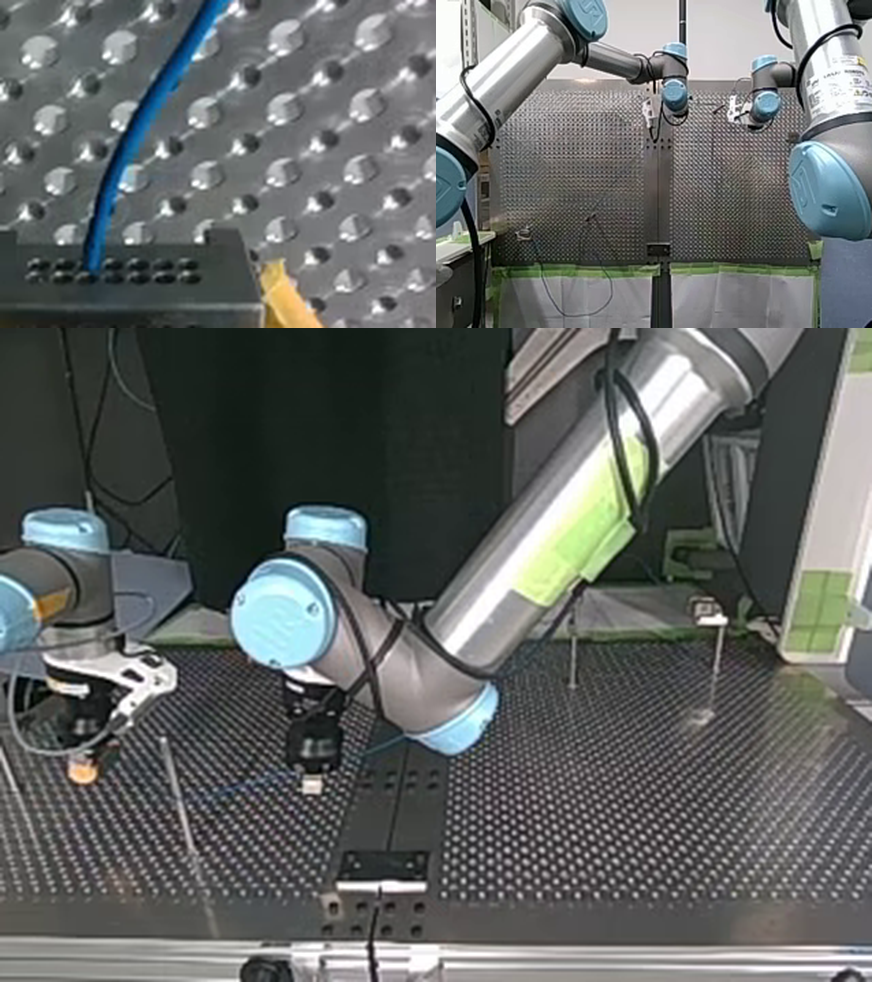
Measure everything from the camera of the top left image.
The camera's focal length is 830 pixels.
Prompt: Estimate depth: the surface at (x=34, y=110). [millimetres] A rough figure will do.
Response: 213

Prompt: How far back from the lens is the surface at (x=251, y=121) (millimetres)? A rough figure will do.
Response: 218

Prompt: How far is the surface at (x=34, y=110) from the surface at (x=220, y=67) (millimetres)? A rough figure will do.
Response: 49

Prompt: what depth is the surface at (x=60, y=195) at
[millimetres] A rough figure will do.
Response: 229

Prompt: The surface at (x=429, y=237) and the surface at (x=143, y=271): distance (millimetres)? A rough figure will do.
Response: 137

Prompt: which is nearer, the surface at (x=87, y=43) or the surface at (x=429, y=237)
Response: surface at (x=87, y=43)

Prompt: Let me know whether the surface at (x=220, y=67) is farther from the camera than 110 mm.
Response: Yes.

